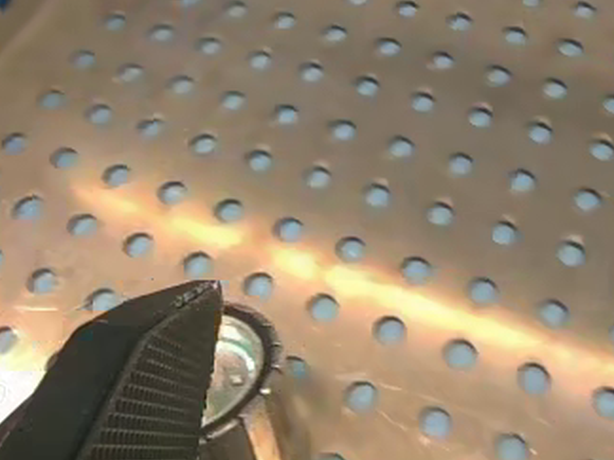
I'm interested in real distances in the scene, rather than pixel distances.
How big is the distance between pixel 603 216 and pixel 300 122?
0.082 meters

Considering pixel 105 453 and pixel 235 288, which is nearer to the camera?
pixel 105 453

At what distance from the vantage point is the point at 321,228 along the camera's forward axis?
183mm

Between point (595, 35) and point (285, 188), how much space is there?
0.100m

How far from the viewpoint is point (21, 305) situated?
7.16 inches

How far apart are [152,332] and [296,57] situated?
14.7 cm

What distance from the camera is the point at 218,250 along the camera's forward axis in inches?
7.21

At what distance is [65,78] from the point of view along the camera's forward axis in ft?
0.710

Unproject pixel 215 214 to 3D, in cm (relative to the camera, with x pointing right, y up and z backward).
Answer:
(-2.2, 0.4, -18.9)

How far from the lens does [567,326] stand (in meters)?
0.162

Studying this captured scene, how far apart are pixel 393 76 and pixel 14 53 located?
107 mm

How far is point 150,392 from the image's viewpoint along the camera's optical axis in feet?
0.256

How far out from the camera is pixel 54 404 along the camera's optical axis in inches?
2.72

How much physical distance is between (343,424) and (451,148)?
0.252 feet

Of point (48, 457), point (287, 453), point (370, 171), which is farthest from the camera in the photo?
point (370, 171)

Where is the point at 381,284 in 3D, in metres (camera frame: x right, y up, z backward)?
(0.018, -0.013, -0.173)

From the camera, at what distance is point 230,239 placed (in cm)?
18.4

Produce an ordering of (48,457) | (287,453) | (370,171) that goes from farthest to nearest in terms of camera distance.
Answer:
(370,171), (287,453), (48,457)

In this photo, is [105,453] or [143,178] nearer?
[105,453]

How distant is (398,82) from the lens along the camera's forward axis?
20.5 cm

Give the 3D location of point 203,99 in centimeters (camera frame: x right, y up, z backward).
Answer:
(-2.8, 3.6, -21.0)

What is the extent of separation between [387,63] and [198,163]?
0.060 meters
